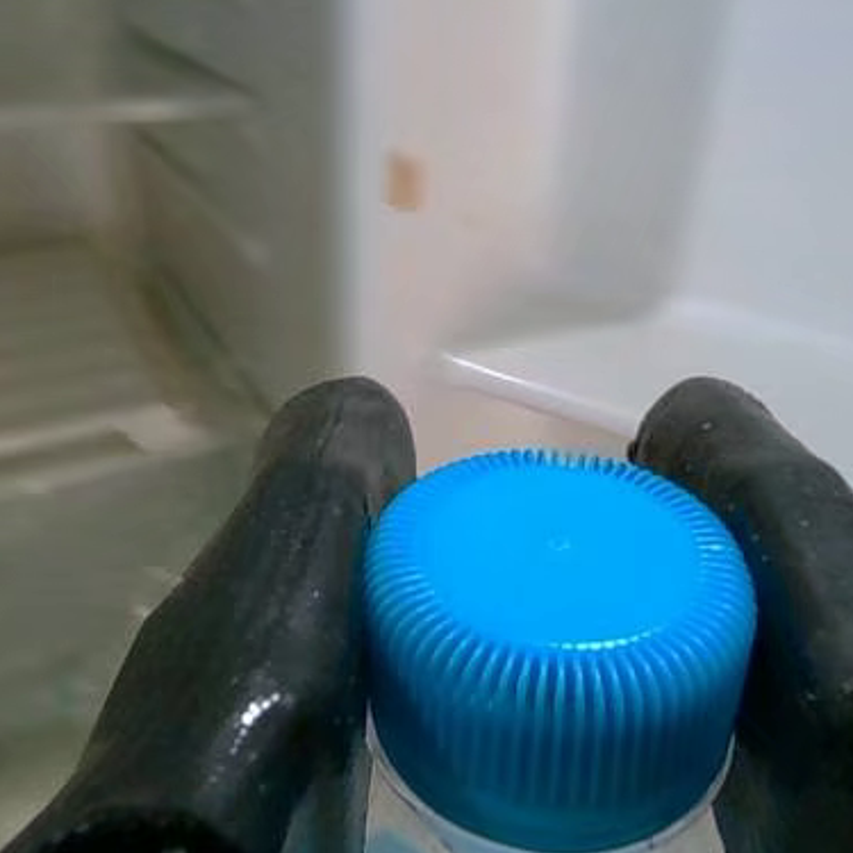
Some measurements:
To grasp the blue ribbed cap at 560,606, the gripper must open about 27 mm.
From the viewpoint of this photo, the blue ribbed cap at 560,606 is 65 mm away.
